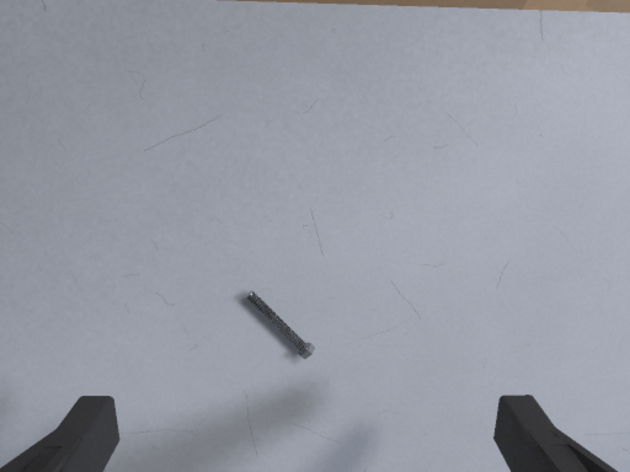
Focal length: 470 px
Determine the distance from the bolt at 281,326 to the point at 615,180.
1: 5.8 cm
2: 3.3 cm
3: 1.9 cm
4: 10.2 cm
4
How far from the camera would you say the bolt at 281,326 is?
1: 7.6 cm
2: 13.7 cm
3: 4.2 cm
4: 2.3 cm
2
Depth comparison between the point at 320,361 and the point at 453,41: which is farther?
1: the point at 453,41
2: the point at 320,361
2
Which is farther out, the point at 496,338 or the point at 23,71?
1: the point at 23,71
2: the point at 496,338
2
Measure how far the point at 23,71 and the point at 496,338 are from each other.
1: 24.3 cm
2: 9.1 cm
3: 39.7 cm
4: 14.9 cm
4
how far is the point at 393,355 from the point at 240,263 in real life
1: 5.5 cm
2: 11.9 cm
1
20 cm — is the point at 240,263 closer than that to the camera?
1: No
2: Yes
2
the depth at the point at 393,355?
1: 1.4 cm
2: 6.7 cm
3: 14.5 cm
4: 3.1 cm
3
